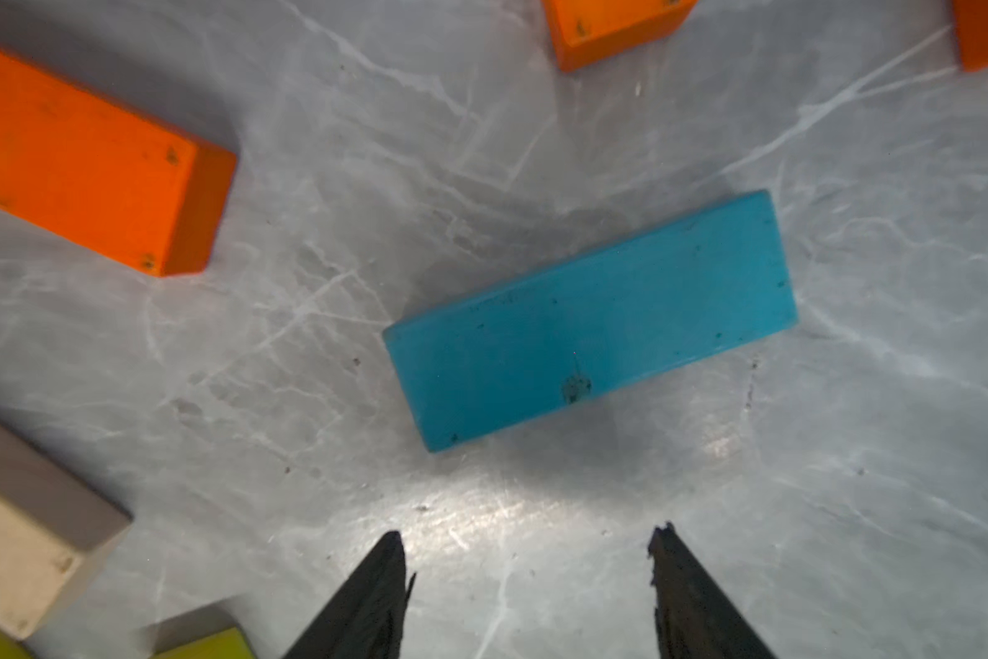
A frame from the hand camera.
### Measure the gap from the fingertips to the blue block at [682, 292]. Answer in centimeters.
Approximately 6.5 cm.

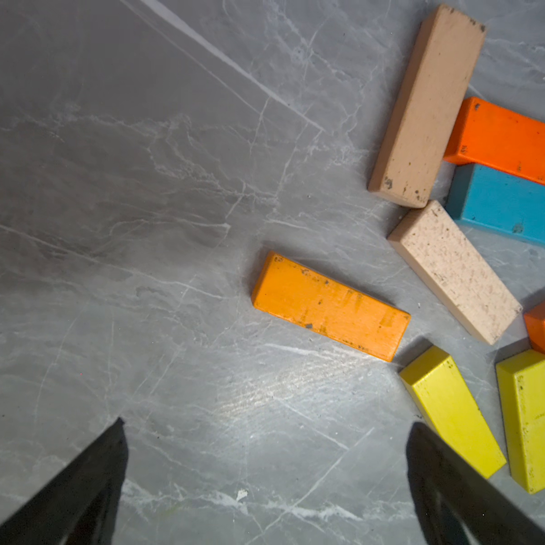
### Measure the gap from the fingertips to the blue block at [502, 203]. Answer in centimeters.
Approximately 17.0 cm.

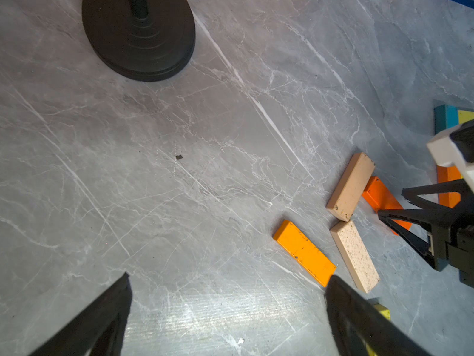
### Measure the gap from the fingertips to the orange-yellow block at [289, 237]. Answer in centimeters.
Approximately 16.0 cm.

